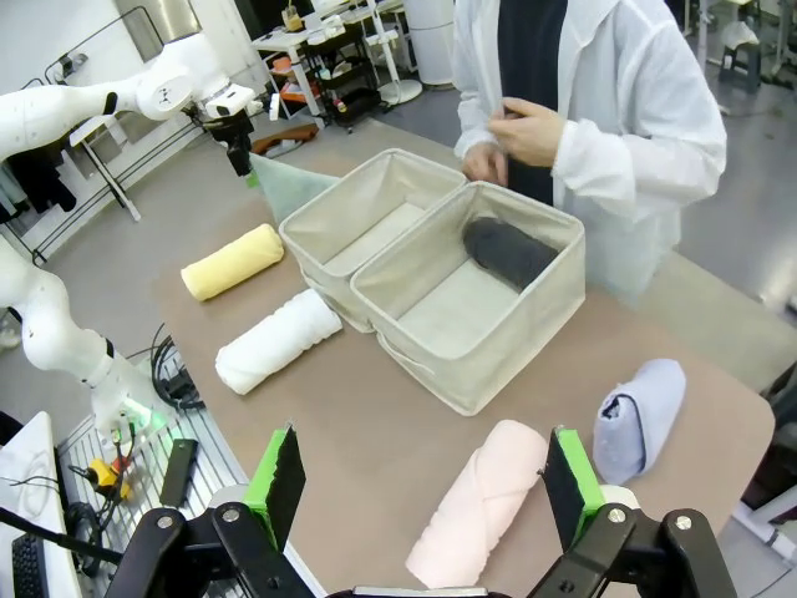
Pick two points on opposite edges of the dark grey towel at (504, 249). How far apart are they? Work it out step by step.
Real size: about 8.2 cm
Opposite edges: (490, 272), (518, 229)
Size in pixels = sqrt((518 - 490)^2 + (272 - 229)^2) = 51 px
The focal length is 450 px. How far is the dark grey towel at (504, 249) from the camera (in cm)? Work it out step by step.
Depth = focal length * real size / size in pixels = 450 * 8.2 / 51 = 72.4 cm
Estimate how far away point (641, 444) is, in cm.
42.7
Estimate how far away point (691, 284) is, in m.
1.653
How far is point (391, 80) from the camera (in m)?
3.166
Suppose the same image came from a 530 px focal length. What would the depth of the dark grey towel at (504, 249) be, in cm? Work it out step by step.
Depth = focal length * real size / size in pixels = 530 * 8.2 / 51 = 85.2 cm
